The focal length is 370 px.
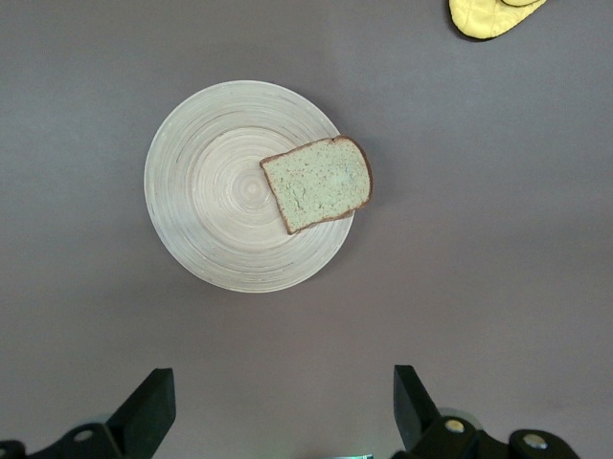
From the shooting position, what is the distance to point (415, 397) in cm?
12.1

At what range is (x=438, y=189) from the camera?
0.56 metres

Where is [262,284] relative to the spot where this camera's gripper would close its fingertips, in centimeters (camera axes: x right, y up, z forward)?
(-6.0, -1.5, 40.1)

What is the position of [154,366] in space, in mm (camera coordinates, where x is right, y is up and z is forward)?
(-266, -229, 635)

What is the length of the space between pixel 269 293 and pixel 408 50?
416 millimetres

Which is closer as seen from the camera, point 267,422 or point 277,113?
point 277,113

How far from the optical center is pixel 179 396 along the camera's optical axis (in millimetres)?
647

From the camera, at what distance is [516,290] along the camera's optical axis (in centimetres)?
58.9

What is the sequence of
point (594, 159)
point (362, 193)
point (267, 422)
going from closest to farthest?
1. point (362, 193)
2. point (594, 159)
3. point (267, 422)

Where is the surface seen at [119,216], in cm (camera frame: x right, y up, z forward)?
(-29.8, 2.7, 57.8)

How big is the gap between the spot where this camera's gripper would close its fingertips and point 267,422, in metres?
0.57

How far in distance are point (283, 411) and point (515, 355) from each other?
16.01 inches

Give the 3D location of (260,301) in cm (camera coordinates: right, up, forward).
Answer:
(-8.1, -11.1, 60.7)

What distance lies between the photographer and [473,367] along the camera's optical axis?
0.62 metres

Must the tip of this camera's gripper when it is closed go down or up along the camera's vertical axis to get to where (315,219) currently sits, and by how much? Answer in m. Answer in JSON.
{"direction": "up", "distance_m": 0.082}

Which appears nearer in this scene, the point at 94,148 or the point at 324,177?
the point at 324,177

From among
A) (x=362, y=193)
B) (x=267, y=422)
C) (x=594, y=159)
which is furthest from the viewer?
(x=267, y=422)

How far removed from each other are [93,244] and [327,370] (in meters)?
0.43

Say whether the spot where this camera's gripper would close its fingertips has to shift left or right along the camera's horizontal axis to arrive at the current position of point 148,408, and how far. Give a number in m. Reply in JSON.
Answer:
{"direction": "left", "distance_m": 0.045}

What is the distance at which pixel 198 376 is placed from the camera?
638mm

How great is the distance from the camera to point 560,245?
0.57 meters

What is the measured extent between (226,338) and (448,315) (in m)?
0.37

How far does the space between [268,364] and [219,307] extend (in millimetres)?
130

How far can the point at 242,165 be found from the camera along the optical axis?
1.799 feet

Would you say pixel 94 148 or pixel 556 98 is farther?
pixel 94 148

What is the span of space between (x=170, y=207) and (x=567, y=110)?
0.59 metres

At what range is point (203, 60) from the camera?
1.722 ft
